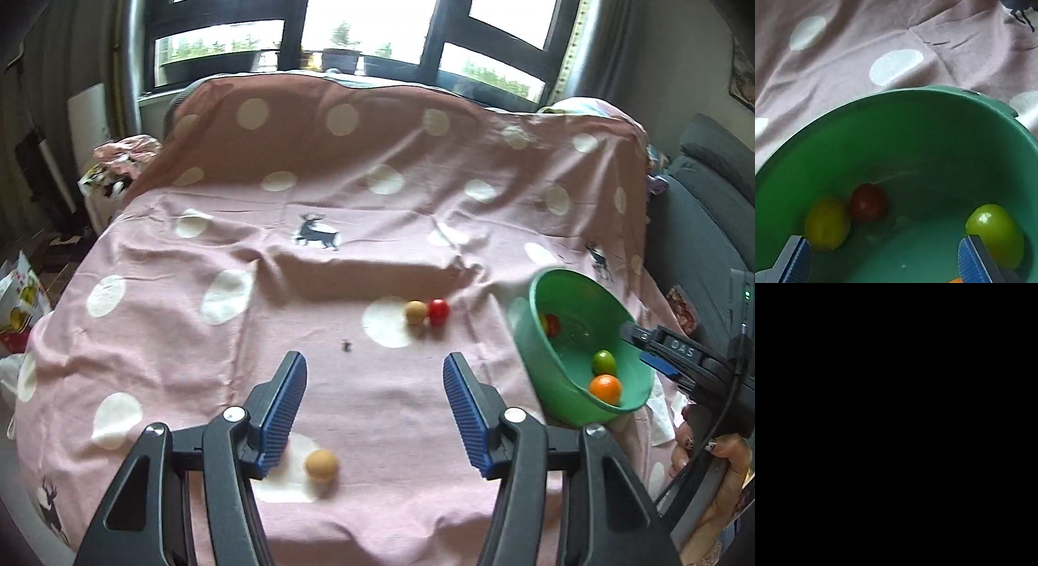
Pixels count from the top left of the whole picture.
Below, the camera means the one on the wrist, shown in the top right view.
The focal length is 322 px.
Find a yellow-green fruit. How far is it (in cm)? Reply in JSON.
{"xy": [827, 222], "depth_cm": 22.9}
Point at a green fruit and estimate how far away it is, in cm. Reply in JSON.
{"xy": [996, 233], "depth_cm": 18.1}
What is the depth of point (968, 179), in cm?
22.8
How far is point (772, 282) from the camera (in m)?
0.087
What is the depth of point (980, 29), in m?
0.373
